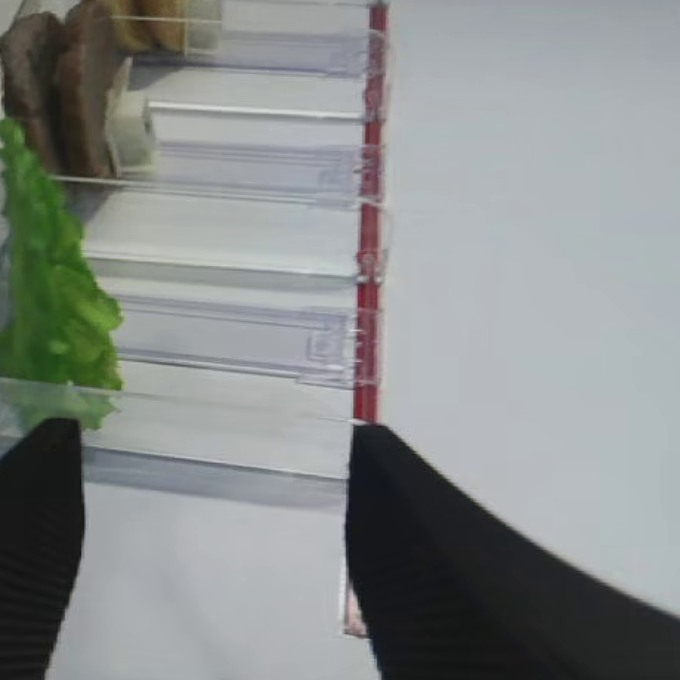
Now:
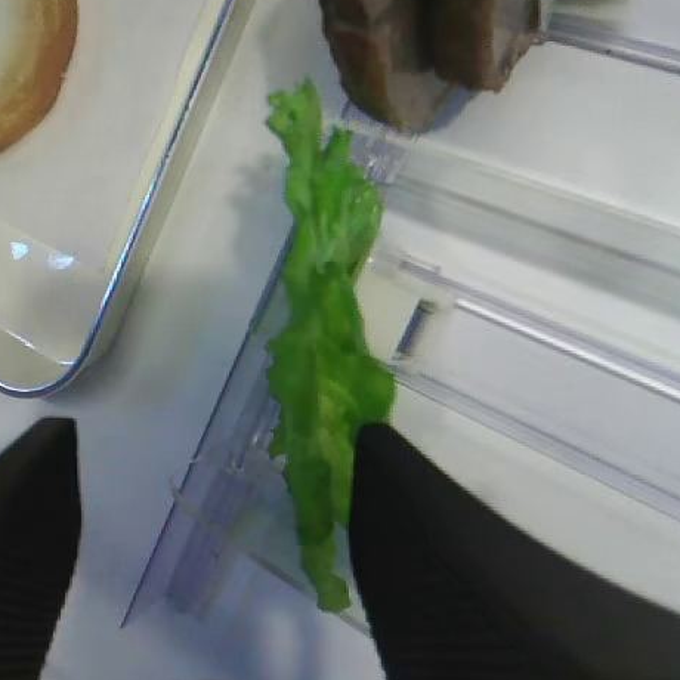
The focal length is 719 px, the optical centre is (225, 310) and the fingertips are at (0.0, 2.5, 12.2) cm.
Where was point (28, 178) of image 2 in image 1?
out of view
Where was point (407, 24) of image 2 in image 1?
[47, 123]
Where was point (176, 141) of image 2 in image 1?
out of view
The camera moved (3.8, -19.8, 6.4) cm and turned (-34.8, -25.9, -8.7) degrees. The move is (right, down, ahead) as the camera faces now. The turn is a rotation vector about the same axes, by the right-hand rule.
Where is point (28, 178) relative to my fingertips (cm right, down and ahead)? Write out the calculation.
Same point in image 1: out of view, so can't triangulate
Depth by eye ≈ 27.9 cm
Right of the camera = (x - centre x) · depth / focal length = (28 - 225) · 27.9 / 719 = -7.6 cm
Down from the camera = (y - centre y) · depth / focal length = (178 - 310) · 27.9 / 719 = -5.1 cm
From the fingertips = (right, down, depth) - fingertips = (-7.6, -5.1, 27.9) - (0.0, 2.5, 12.2) = (-7.6, -7.6, 15.7) cm
Between the fingers? no
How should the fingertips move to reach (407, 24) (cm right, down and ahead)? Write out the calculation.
Same point in image 1: (47, 123)
Lens distortion: small
Without the rotation = (47, 123) rotated by (34.8, 25.9, 8.7) degrees = (477, -547)
Shift in y = -547 - 24 = -571 px
Pixels from centre = -547 - 310 = -857 px
Depth = (focal length · move down - pixels from centre · move ahead) / shift = (719 · (-19.8) - (-857) · 6.4) / (-571) = (-14236.2 - (-5484.8)) / (-571) = -8751.4 / (-571) = 15.3 cm
Right of the camera = (x - centre x) · depth / focal length = (407 - 225) · 15.3 / 719 = 3.9 cm
Down from the camera = (y - centre y) · depth / focal length = (24 - 310) · 15.3 / 719 = -6.1 cm
From the fingertips = (right, down, depth) - fingertips = (3.9, -6.1, 15.3) - (0.0, 2.5, 12.2) = (3.9, -8.6, 3.1) cm
Between the fingers? no
